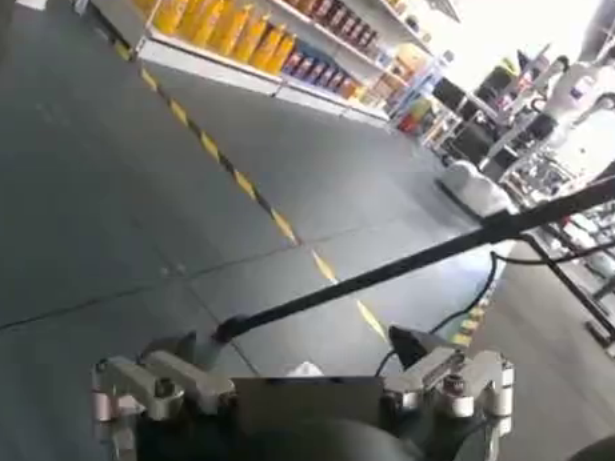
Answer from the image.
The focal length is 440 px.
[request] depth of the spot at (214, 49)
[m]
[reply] Around 1.90 meters.
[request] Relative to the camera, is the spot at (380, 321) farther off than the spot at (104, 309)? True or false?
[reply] True.
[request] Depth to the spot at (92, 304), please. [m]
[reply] Around 0.67 meters.
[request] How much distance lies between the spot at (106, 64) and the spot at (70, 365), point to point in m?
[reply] Around 1.19 meters.
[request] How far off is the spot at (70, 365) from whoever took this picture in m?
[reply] Around 0.57 meters.
